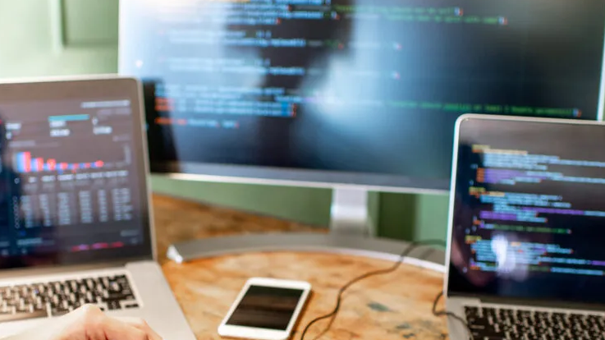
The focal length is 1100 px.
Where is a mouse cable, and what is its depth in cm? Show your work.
Position in the image: (366, 276)
Edge pixels: (299, 337), (437, 239)
Size in the image = sqrt((437 - 299)**2 + (337 - 239)**2) = 169 px
Real size ~ 20.5 cm
Distance = focal length * real size / size in the image = 1100 * 20.5 / 169 = 133.4 cm
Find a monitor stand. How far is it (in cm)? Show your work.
Position in the image: (334, 241)
Edge pixels: (170, 245), (442, 250)
Size in the image = sqrt((442 - 170)**2 + (250 - 245)**2) = 272 px
Real size ~ 33.3 cm
Distance = focal length * real size / size in the image = 1100 * 33.3 / 272 = 134.7 cm
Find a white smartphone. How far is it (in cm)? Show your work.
Position in the image: (265, 310)
Edge pixels: (219, 333), (309, 287)
Size in the image = sqrt((309 - 219)**2 + (333 - 287)**2) = 101 px
Real size ~ 10.6 cm
Distance = focal length * real size / size in the image = 1100 * 10.6 / 101 = 115.4 cm
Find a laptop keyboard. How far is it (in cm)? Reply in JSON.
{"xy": [6, 304], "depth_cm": 113.2}
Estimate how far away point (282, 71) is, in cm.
124.5
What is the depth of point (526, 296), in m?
1.127
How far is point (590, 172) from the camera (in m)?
1.093
